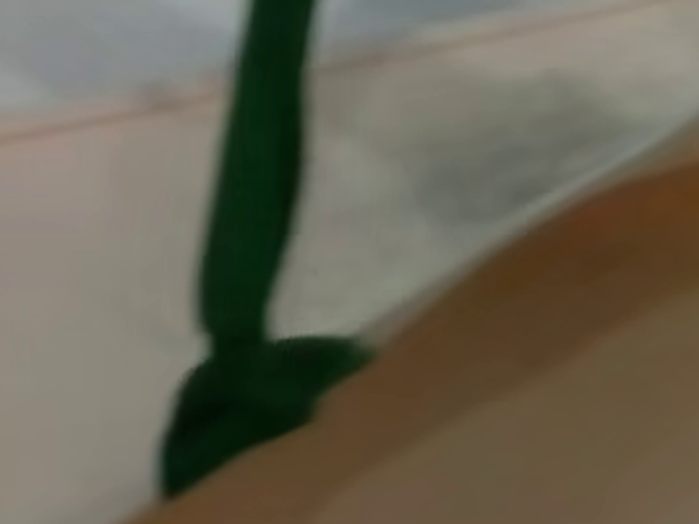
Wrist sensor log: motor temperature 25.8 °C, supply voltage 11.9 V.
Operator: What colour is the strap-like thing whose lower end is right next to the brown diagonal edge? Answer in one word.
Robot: Green
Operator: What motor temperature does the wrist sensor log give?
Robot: 25.8 °C
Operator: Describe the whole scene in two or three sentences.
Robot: A dark green strap or cord hangs down from the top of a blurry close-up and ends in a knot or loop. The lower right is filled by a brown and tan diagonal shape with a smooth edge. Behind them is a pale, greyish surface crossed by a thin reddish line near the top.
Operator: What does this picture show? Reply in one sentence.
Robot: It shows a blurry close-up of a knotted, strap-like item beside a smooth tan-brown shape, against a pale background.
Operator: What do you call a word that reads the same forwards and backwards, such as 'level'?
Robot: A palindrome
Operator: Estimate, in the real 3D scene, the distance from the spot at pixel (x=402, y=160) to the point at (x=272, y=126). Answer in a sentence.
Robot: The point at (x=272, y=126) lies at a distance from the spot at pixel (x=402, y=160) of about 159 millimetres.
